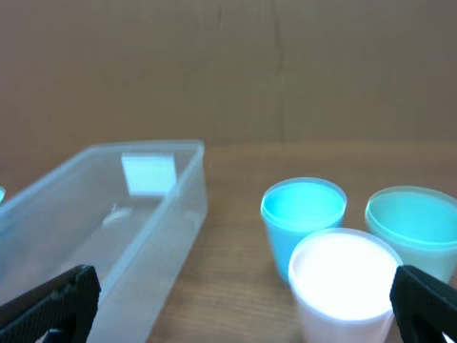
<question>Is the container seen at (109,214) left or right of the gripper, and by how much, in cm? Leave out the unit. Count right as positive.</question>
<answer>-20.2</answer>
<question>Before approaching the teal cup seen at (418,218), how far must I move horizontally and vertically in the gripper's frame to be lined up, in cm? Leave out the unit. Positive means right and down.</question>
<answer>16.3, 8.8</answer>
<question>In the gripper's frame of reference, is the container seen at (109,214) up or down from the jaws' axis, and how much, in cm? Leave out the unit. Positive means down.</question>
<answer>18.3</answer>
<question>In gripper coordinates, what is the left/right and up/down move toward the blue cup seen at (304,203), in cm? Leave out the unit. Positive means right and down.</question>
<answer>6.5, 9.5</answer>
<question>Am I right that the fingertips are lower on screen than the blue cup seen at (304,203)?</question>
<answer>yes</answer>
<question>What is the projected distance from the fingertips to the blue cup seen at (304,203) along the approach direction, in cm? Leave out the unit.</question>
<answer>20.9</answer>
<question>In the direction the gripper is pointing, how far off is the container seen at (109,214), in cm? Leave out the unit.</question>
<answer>32.2</answer>
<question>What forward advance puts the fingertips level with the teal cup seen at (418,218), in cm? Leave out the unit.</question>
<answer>17.0</answer>
